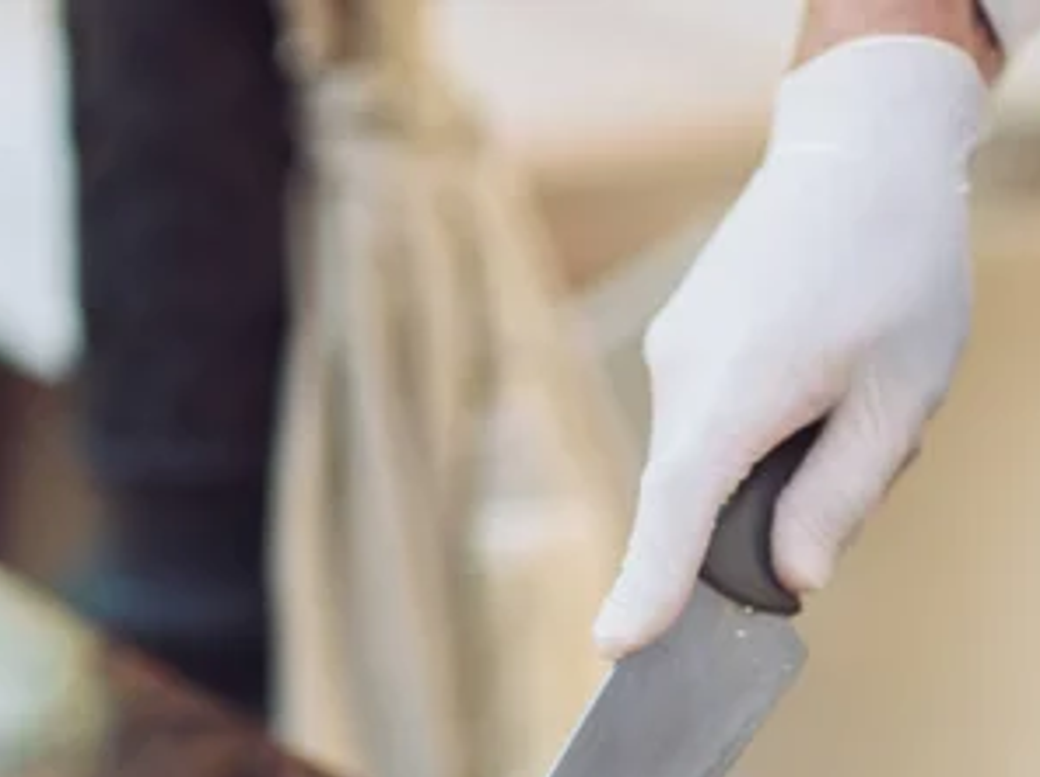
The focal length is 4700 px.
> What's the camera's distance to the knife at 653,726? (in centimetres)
134.4 cm
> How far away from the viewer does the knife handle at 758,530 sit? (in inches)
56.0 in
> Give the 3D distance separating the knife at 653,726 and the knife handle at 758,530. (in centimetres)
10.5 cm
